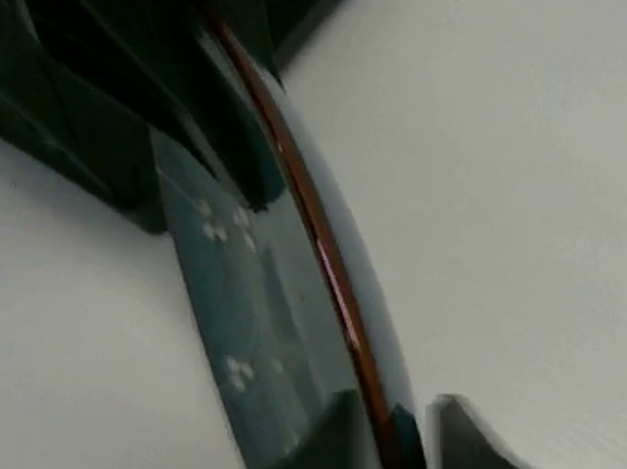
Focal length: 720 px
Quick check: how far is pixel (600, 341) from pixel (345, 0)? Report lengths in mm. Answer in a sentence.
The distance of pixel (600, 341) from pixel (345, 0) is about 308 mm.
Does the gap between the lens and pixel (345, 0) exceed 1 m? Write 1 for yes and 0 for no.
0
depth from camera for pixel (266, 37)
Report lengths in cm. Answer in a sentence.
Relative to the camera, pixel (266, 37) sits at a depth of 20.0 cm.
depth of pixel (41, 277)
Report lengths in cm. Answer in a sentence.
Pixel (41, 277) sits 48.2 cm from the camera.
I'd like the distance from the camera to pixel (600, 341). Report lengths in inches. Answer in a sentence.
Pixel (600, 341) lies at roughly 15.6 in from the camera.
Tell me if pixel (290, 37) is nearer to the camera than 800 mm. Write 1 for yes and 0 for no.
1
